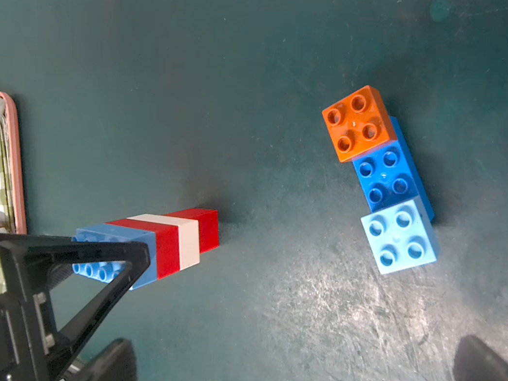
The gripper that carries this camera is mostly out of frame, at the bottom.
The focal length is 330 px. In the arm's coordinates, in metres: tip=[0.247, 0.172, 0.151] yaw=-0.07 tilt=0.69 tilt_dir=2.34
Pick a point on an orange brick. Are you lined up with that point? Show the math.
Orange brick: at (359, 124)
Going straight down, the gripper lands at: (380, 269)
Error right in the image ≈ -0.013 m
Error up in the image ≈ 0.074 m
Image right, in the arm's axes = (cos(yaw), sin(yaw)) = (cos(-0.07), sin(-0.07)) = (0.998, -0.070)
Image up, in the arm's axes = (-sin(yaw), cos(yaw)) = (0.070, 0.998)
Move = error right × image right + error up × image up = -0.013 × (0.998, -0.070) + 0.074 × (0.070, 0.998) = (-0.008, 0.075) m
Target = tip + move = (0.247, 0.172) + (-0.008, 0.075) = (0.239, 0.247) m
Length of the move = √((-0.008)² + 0.075²) = 0.075 m
Lined up (within 0.02 m)? 0.075 ≥ 0.02, so no
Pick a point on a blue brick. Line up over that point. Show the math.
Blue brick: at (398, 230)
Going straight down, the gripper lands at: (380, 269)
Error right in the image ≈ 0.009 m
Error up in the image ≈ 0.020 m
Image right, in the arm's axes = (cos(yaw), sin(yaw)) = (cos(-0.07), sin(-0.07)) = (0.998, -0.070)
Image up, in the arm's axes = (-sin(yaw), cos(yaw)) = (0.070, 0.998)
Move = error right × image right + error up × image up = 0.009 × (0.998, -0.070) + 0.020 × (0.070, 0.998) = (0.010, 0.019) m
Target = tip + move = (0.247, 0.172) + (0.010, 0.019) = (0.257, 0.191) m
Length of the move = √(0.010² + 0.019²) = 0.021 m
Lined up before moving (within 0.02 m)? 0.021 ≥ 0.02, so no
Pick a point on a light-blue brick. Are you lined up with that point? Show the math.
Light-blue brick: at (102, 271)
Going straight down, the gripper lands at: (380, 269)
Error right in the image ≈ -0.155 m
Error up in the image ≈ -0.010 m
Image right, in the arm's axes = (cos(yaw), sin(yaw)) = (cos(-0.07), sin(-0.07)) = (0.998, -0.070)
Image up, in the arm's axes = (-sin(yaw), cos(yaw)) = (0.070, 0.998)
Move = error right × image right + error up × image up = -0.155 × (0.998, -0.070) + (-0.010) × (0.070, 0.998) = (-0.155, 0.001) m
Target = tip + move = (0.247, 0.172) + (-0.155, 0.001) = (0.092, 0.173) m
Length of the move = √((-0.155)² + 0.001²) = 0.155 m
Lined up (within 0.02 m)? 0.155 ≥ 0.02, so no
